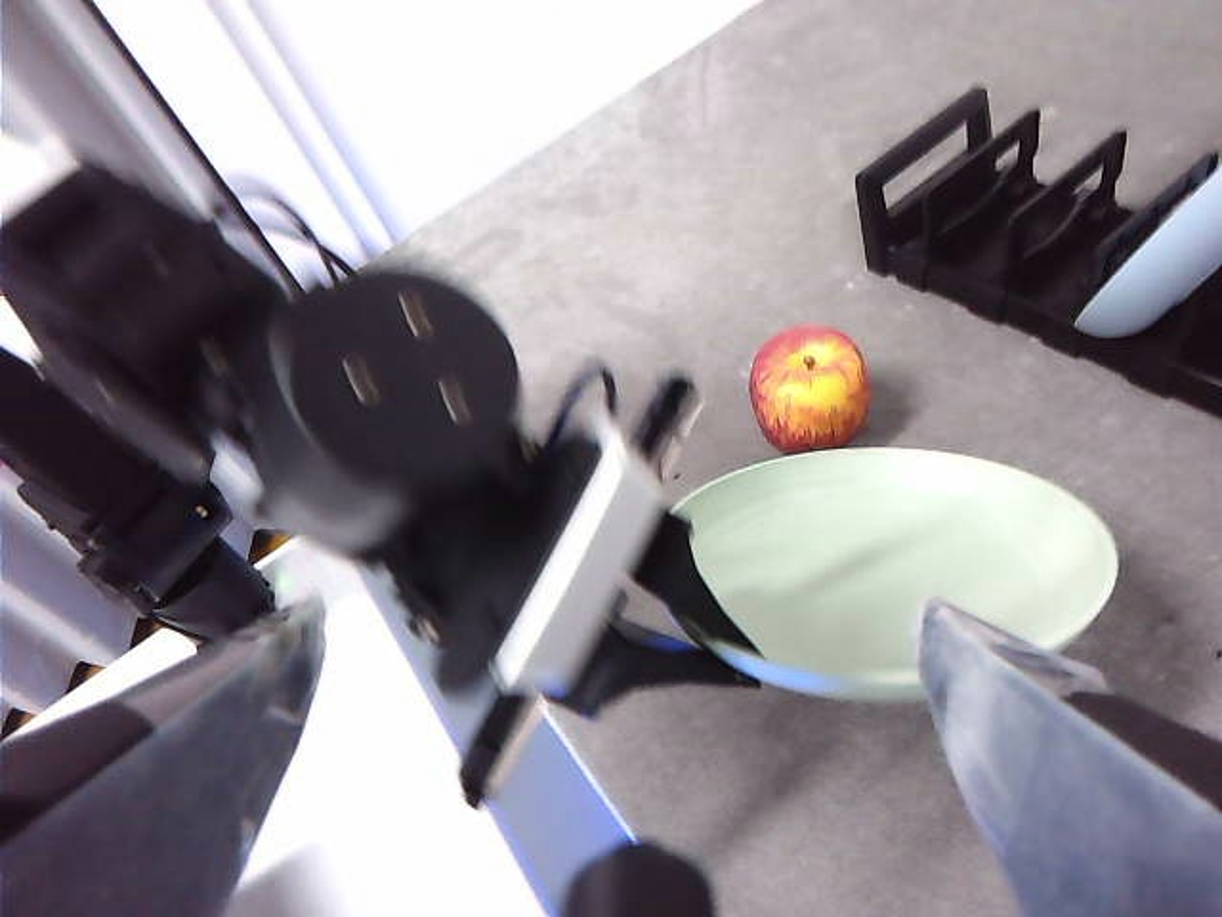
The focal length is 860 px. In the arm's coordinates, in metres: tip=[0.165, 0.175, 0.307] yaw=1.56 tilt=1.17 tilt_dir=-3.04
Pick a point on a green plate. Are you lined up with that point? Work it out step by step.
Green plate: pixel (900, 543)
Spot straight below the gripper: below the picture
Gap right in the picture ≈ 0.072 m
Gap up in the picture ≈ 0.167 m
Picture right, in the arm's axes = (cos(yaw), sin(yaw)) = (cos(1.56), sin(1.56)) = (0.011, 1.000)
Picture up, in the arm's axes = (-sin(yaw), cos(yaw)) = (-1.000, 0.011)
Move = gap right × picture right + gap up × picture up = 0.072 × (0.011, 1.000) + 0.167 × (-1.000, 0.011) = (-0.166, 0.074) m
Target = tip + move = (0.165, 0.175) + (-0.166, 0.074) = (-0.001, 0.249) m
Distance to move = √((-0.166)² + 0.074²) = 0.182 m
Lined up (within 0.02 m)? 0.182 ≥ 0.02, so no
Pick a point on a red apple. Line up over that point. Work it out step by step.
Red apple: pixel (808, 384)
Spot straight below the gripper: below the picture
Gap right in the picture ≈ 0.050 m
Gap up in the picture ≈ 0.299 m
Picture right, in the arm's axes = (cos(yaw), sin(yaw)) = (cos(1.56), sin(1.56)) = (0.011, 1.000)
Picture up, in the arm's axes = (-sin(yaw), cos(yaw)) = (-1.000, 0.011)
Move = gap right × picture right + gap up × picture up = 0.050 × (0.011, 1.000) + 0.299 × (-1.000, 0.011) = (-0.298, 0.053) m
Target = tip + move = (0.165, 0.175) + (-0.298, 0.053) = (-0.133, 0.228) m
Distance to move = √((-0.298)² + 0.053²) = 0.303 m
Lined up already (within 0.02 m)? 0.303 ≥ 0.02, so no
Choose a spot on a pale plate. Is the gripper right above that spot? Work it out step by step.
Pale plate: pixel (1156, 258)
Spot straight below the gripper: below the picture
Gap right in the picture ≈ 0.206 m
Gap up in the picture ≈ 0.263 m
Picture right, in the arm's axes = (cos(yaw), sin(yaw)) = (cos(1.56), sin(1.56)) = (0.011, 1.000)
Picture up, in the arm's axes = (-sin(yaw), cos(yaw)) = (-1.000, 0.011)
Move = gap right × picture right + gap up × picture up = 0.206 × (0.011, 1.000) + 0.263 × (-1.000, 0.011) = (-0.261, 0.209) m
Target = tip + move = (0.165, 0.175) + (-0.261, 0.209) = (-0.096, 0.384) m
Distance to move = √((-0.261)² + 0.209²) = 0.334 m
Lined up (within 0.02 m)? 0.334 ≥ 0.02, so no
